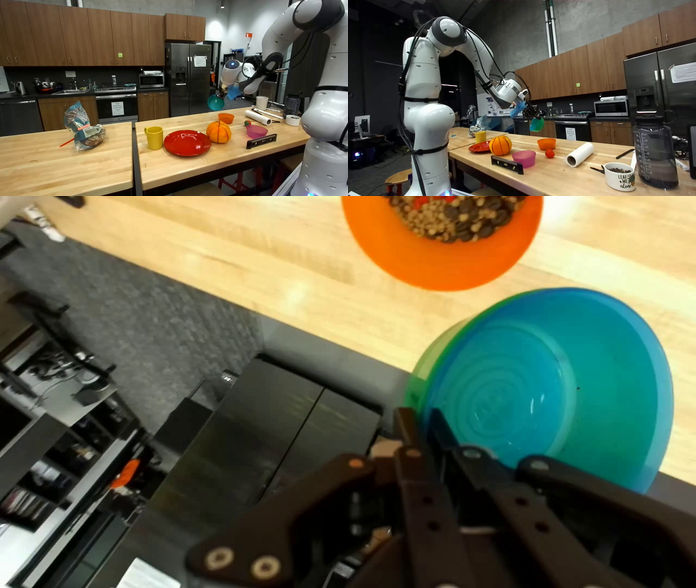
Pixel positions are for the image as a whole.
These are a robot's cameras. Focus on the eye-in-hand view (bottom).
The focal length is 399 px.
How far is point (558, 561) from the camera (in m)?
0.075
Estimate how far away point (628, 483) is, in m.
0.177
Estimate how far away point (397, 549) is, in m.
0.087
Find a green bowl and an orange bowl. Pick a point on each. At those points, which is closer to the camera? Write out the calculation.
Green bowl: pixel (544, 387), depth ≈ 20.2 cm
Orange bowl: pixel (435, 267), depth ≈ 28.0 cm
Comparison: 20.2 < 28.0
Answer: green bowl
